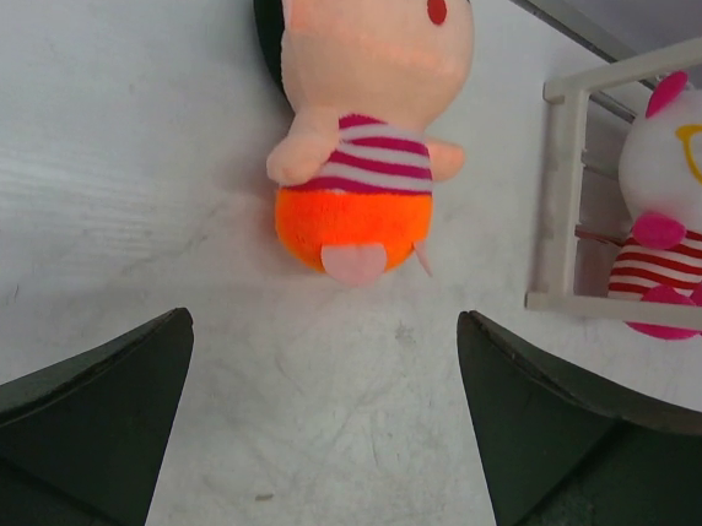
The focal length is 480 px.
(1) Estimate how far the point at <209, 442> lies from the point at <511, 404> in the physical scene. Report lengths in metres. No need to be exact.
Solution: 0.19 m.
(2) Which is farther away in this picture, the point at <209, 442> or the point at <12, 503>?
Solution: The point at <209, 442>.
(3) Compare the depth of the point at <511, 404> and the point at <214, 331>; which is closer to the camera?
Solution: The point at <511, 404>.
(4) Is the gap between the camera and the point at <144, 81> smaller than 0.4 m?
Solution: Yes.
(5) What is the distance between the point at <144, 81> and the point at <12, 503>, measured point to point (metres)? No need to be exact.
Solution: 0.20 m.
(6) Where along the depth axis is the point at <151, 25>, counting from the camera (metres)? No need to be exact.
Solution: 0.22 m.
